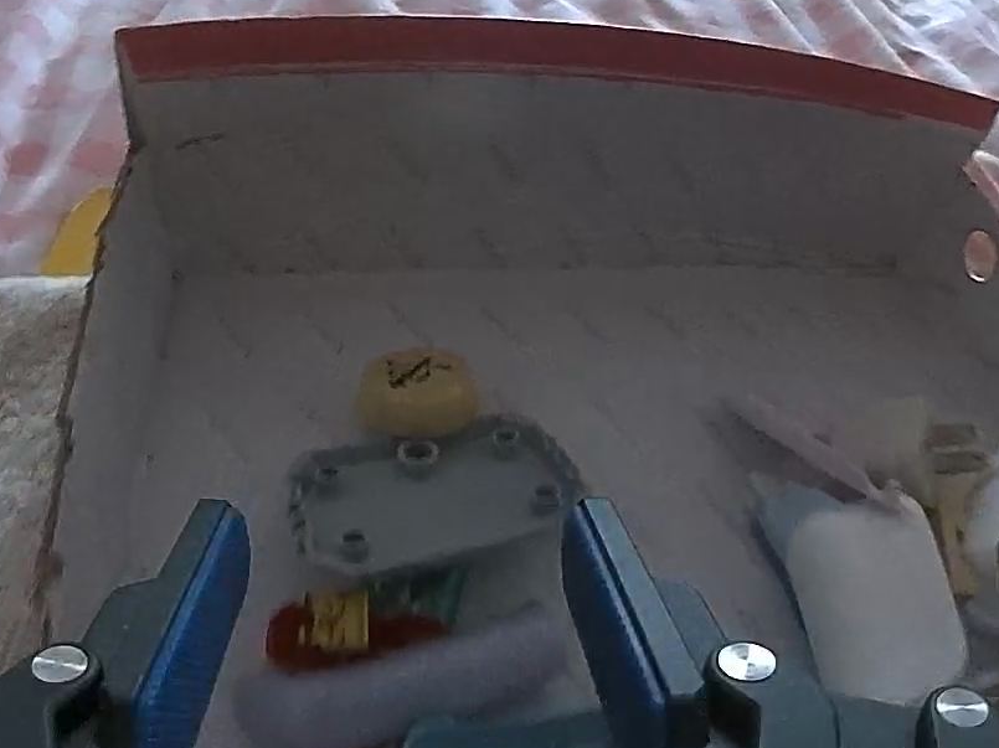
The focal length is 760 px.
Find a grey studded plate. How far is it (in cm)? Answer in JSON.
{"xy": [427, 499], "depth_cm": 17.5}
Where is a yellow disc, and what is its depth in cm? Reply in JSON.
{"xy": [415, 387], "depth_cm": 19.3}
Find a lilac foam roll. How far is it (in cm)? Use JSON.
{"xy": [408, 685], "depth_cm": 14.2}
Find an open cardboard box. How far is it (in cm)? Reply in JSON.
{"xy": [533, 182], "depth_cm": 22.2}
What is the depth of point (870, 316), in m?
0.24
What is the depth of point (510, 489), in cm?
17.8
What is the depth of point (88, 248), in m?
0.27
